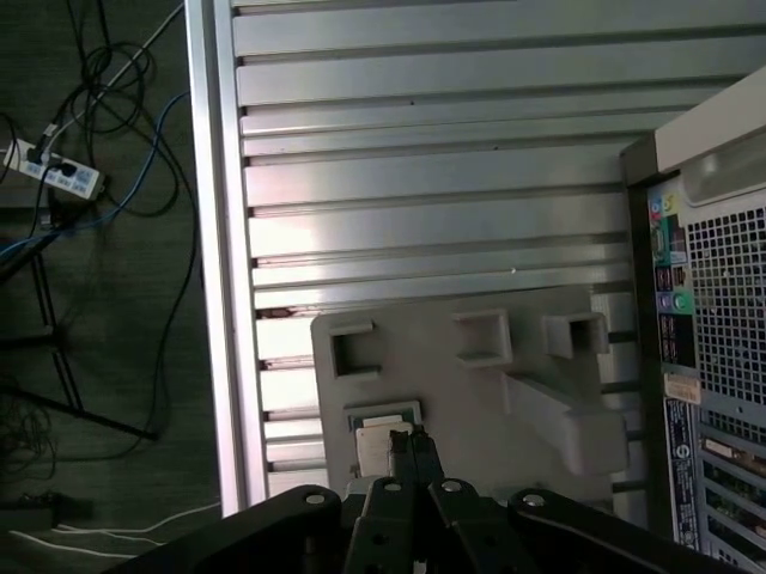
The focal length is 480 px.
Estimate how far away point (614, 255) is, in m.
0.373
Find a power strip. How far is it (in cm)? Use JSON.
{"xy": [86, 182], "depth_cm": 116.9}
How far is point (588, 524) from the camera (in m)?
0.099
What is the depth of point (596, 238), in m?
0.374
